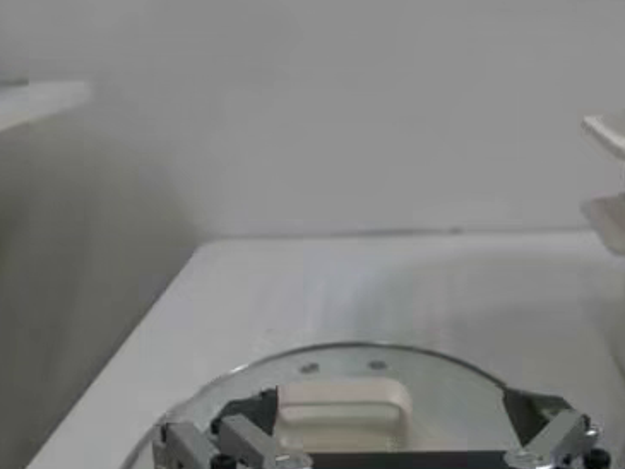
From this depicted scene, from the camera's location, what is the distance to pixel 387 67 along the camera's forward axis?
62.2 centimetres

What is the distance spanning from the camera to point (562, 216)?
65.7 cm

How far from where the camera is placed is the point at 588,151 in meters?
0.625

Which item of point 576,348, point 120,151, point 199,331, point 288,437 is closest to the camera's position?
point 288,437

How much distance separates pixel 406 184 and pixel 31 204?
47.1 centimetres

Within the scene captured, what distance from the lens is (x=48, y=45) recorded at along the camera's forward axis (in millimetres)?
664

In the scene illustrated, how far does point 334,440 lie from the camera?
32.3 centimetres

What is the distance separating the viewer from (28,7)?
2.139ft

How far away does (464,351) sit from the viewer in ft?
1.499

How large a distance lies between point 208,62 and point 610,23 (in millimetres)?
434

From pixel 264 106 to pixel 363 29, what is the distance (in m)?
0.140

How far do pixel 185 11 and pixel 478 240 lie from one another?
41.4 cm

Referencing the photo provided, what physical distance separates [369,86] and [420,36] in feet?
0.247

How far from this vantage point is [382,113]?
25.30 inches

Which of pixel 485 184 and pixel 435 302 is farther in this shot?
pixel 485 184

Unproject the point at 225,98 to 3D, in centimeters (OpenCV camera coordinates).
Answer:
(-9.7, -15.3, 66.1)

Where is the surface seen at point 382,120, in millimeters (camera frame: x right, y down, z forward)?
(81, -129, 645)

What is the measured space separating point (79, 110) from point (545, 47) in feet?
1.739

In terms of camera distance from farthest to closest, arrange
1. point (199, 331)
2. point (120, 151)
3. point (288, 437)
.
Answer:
point (120, 151)
point (199, 331)
point (288, 437)

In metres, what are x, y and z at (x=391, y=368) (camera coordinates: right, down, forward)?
(0.063, 0.106, 0.435)

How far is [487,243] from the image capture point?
2.117 feet

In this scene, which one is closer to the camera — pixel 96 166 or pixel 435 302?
pixel 435 302

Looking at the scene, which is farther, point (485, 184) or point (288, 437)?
point (485, 184)
